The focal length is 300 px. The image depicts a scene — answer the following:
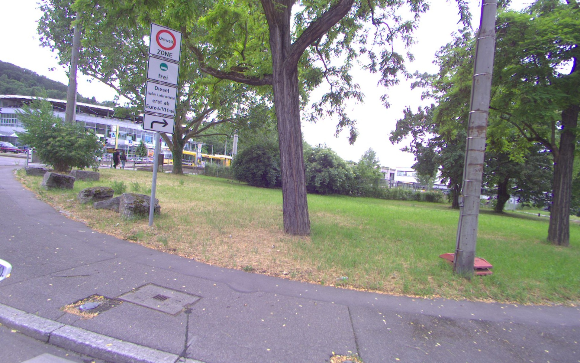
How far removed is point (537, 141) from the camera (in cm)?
1019

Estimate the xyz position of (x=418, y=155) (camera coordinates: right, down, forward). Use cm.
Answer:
(1175, -304, 2749)

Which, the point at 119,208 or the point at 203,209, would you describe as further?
the point at 203,209

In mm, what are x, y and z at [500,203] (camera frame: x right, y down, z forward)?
(21340, 1377, 30378)

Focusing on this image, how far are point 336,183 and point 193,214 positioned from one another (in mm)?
16265

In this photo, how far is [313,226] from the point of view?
293 inches

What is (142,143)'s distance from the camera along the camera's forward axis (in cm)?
6927

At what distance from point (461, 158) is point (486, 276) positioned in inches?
755

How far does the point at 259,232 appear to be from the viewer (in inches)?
266

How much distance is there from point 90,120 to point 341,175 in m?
76.9

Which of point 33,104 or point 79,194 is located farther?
point 33,104

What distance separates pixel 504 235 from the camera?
10.6 m

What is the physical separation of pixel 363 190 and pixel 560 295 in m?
22.9

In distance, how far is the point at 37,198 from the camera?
8114mm

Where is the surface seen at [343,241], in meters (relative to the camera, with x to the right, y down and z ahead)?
(1.18, 1.12, 6.67)

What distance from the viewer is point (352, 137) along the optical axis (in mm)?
11076

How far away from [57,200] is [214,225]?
4.77 m

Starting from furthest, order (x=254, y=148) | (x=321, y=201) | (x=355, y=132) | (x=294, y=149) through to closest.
1. (x=254, y=148)
2. (x=321, y=201)
3. (x=355, y=132)
4. (x=294, y=149)

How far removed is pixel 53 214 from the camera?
672 centimetres

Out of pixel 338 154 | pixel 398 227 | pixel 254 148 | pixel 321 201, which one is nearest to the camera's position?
pixel 398 227

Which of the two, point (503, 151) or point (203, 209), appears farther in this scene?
point (503, 151)

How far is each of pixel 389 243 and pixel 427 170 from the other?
70.4ft

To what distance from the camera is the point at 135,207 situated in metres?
6.56
